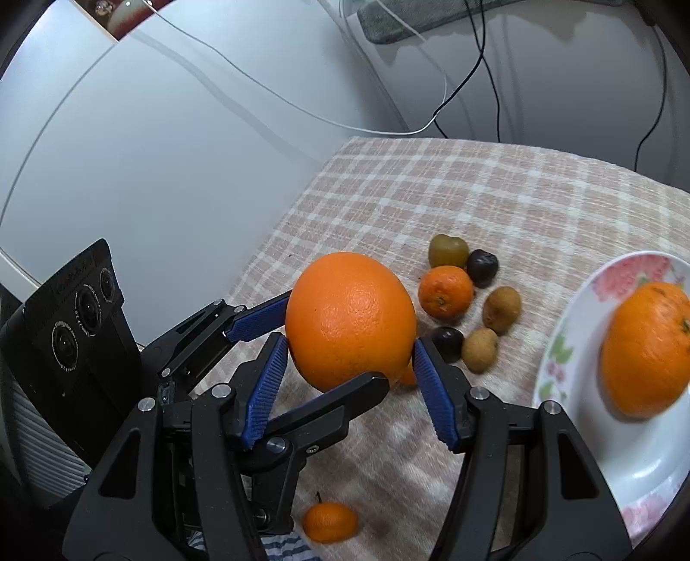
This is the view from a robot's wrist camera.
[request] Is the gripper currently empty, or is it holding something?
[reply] Holding something
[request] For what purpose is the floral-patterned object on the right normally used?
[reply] Serving or holding food
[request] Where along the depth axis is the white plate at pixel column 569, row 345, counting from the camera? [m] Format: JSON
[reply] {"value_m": 0.104}
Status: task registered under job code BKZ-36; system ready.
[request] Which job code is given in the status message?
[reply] The job code is BKZ-36.
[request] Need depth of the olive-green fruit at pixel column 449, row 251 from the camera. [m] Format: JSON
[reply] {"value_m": 0.184}
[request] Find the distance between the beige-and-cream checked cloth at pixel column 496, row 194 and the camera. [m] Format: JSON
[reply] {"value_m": 0.209}
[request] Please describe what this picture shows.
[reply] A black gripper with blue pads holds a round orange fruit above a checked cloth, with several smaller fruits and a floral-patterned plate nearby.
